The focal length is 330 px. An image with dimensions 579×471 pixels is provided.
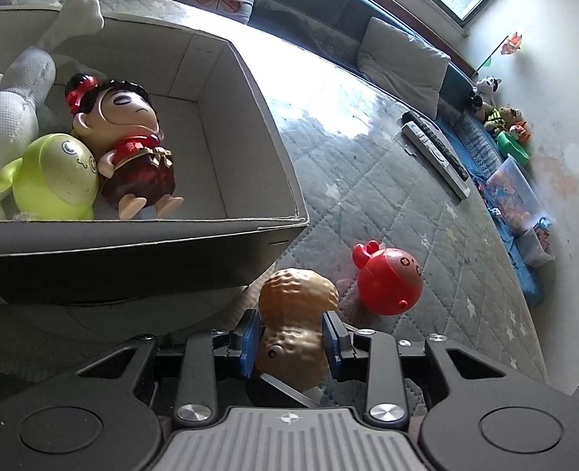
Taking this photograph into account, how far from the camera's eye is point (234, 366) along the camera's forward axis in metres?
0.10

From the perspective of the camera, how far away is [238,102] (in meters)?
0.22

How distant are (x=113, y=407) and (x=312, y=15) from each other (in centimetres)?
188.4

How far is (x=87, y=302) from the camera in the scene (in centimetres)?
14.3

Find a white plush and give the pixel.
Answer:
(0, 117)

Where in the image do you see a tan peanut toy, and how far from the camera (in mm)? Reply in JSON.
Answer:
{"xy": [295, 326], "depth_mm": 146}

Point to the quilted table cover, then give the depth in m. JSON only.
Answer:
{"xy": [400, 175], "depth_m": 0.402}

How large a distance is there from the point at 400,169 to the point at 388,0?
2.07 metres

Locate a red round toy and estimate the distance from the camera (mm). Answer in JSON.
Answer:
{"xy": [389, 279], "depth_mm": 213}

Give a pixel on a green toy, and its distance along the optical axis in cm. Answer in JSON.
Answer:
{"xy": [55, 177], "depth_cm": 12.0}

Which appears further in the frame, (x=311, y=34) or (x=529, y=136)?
(x=529, y=136)

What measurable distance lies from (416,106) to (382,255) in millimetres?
1803

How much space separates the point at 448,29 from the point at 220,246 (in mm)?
3017

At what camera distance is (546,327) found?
1404 millimetres

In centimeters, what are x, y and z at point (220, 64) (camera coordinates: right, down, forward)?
(-5.6, -13.9, 24.0)

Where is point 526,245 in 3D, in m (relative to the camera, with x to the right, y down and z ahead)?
(1.266, 0.051, 1.436)

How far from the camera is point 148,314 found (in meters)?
0.16

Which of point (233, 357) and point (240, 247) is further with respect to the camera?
point (240, 247)

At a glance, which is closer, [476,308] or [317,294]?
[317,294]

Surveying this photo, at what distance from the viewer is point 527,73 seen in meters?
1.68

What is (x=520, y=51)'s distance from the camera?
67.73 inches

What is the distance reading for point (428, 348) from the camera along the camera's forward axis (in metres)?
0.09

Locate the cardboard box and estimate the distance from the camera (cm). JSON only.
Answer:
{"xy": [244, 72], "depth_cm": 21.6}
